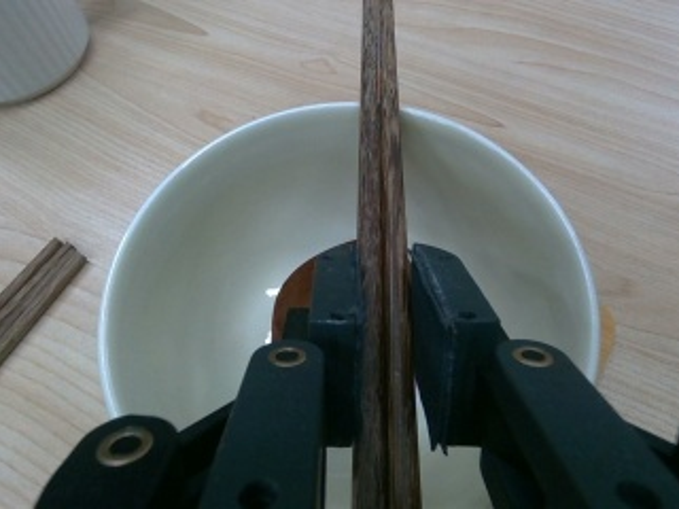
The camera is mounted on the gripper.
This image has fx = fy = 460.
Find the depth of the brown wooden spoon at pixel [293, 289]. 14.3 centimeters
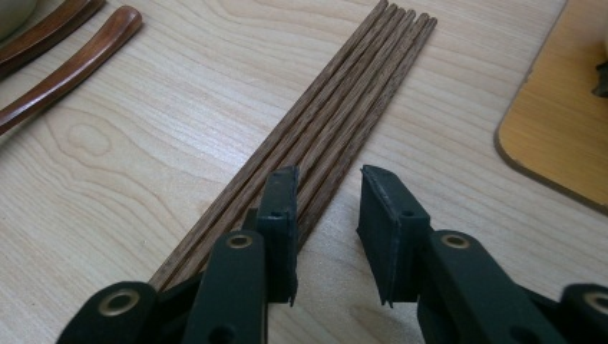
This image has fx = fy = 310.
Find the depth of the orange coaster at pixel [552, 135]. 12.3 centimeters
